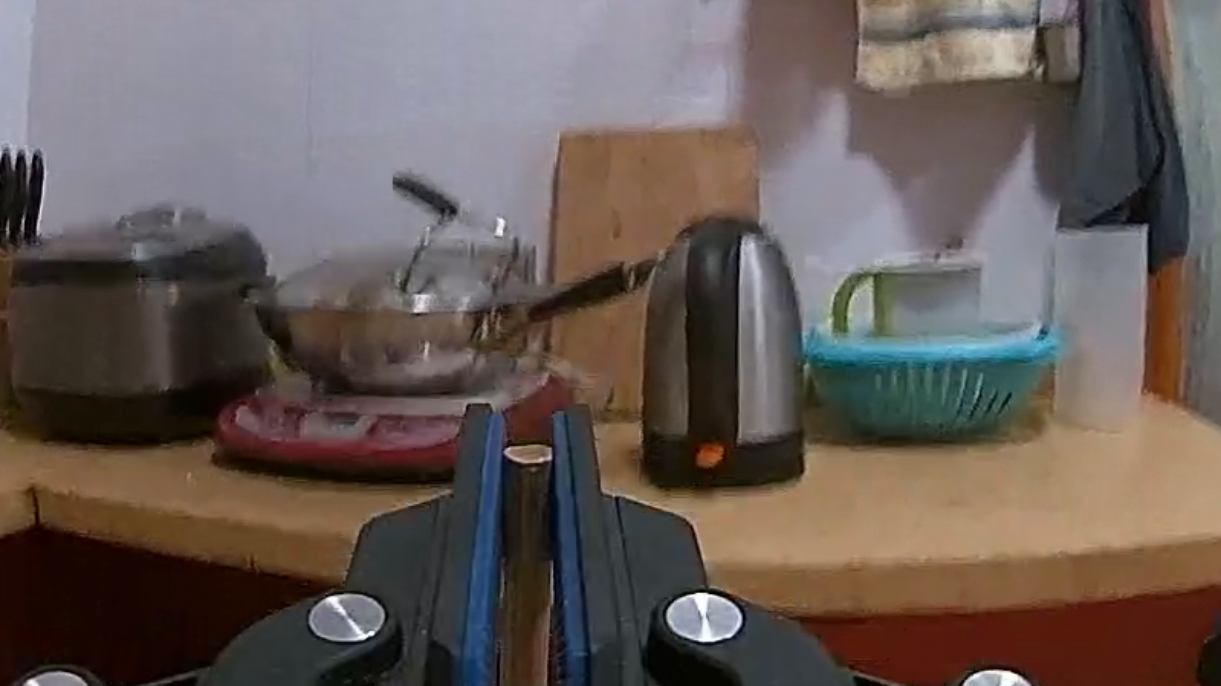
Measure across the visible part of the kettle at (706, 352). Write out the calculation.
Real size ≈ 13.6 cm
Edge pixels: (644, 352), (801, 352)
Apparent size = 801 − 644 = 157 px
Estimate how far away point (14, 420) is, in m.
0.970
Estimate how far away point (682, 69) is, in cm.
118.8
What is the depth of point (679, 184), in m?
1.148
